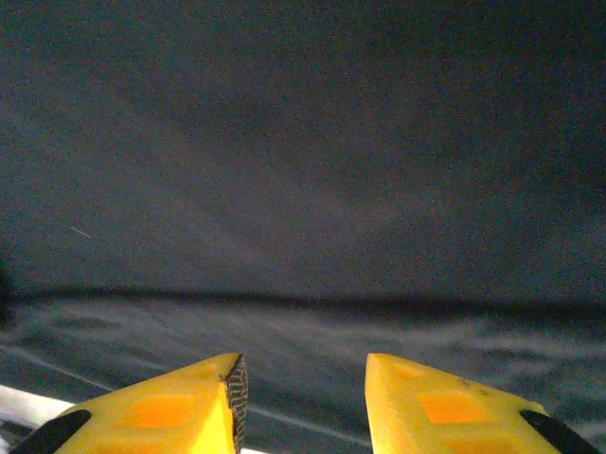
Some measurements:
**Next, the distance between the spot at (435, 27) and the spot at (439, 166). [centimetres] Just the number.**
4.0

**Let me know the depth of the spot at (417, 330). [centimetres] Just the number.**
15.3

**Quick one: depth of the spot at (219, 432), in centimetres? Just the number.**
7.3

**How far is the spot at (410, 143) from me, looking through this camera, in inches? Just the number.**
4.7

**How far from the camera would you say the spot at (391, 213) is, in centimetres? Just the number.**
13.1

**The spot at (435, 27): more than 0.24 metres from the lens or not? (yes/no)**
No.

